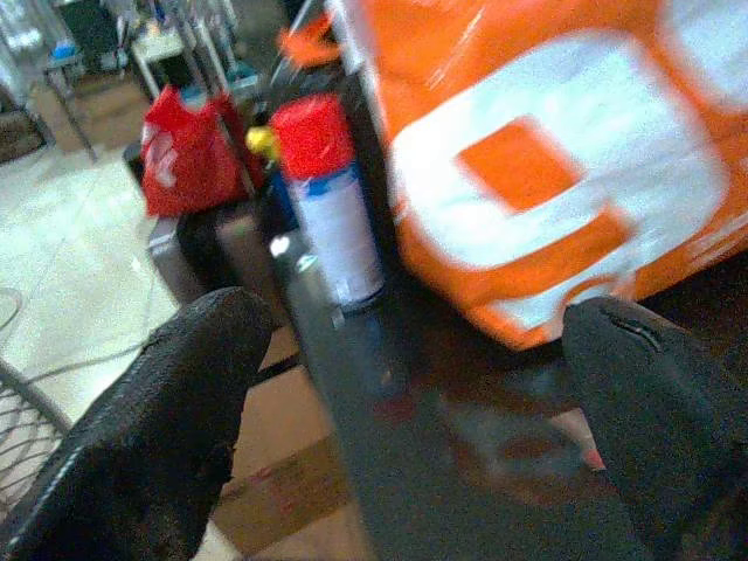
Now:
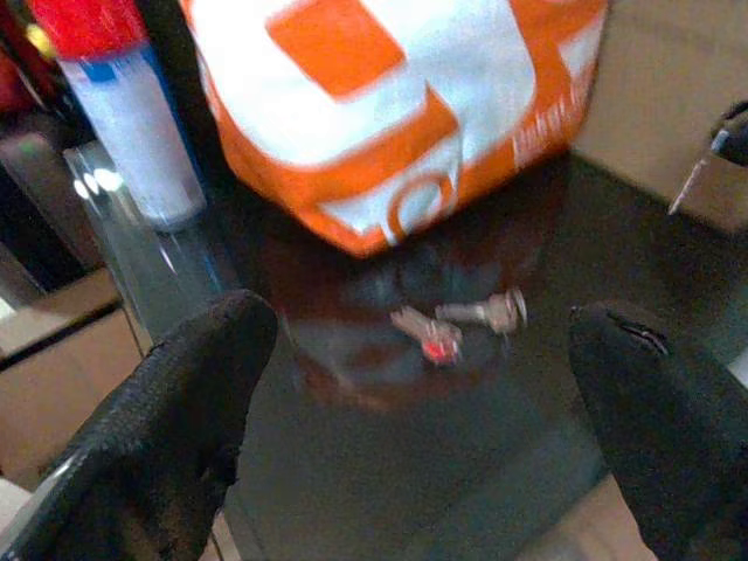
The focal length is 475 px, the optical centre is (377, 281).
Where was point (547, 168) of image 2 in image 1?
[729, 276]
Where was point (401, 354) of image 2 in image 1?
[557, 452]
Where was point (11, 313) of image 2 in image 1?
hidden
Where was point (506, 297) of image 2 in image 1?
hidden
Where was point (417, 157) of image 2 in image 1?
[589, 261]
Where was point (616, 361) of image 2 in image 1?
on the gripper
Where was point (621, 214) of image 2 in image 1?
out of view
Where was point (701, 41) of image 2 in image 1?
out of view
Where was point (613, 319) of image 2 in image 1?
on the gripper
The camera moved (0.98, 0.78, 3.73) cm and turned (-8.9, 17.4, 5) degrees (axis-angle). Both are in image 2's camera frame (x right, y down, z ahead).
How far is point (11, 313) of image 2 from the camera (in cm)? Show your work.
In image 1: hidden, so can't triangulate
Estimated depth: about 75.3 cm
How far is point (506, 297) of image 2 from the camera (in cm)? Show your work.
In image 1: hidden, so can't triangulate
Estimated depth: about 30.2 cm
